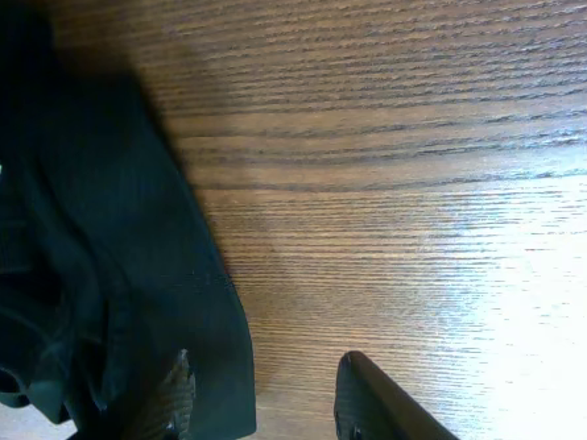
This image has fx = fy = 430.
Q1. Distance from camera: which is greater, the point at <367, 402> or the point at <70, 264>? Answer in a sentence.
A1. Of the point at <367, 402> and the point at <70, 264>, the more remote from the camera is the point at <70, 264>.

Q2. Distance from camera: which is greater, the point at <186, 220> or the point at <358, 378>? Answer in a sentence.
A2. Of the point at <186, 220> and the point at <358, 378>, the more remote from the camera is the point at <186, 220>.

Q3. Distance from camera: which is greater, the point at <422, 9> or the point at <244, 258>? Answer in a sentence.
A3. Of the point at <422, 9> and the point at <244, 258>, the more remote from the camera is the point at <244, 258>.

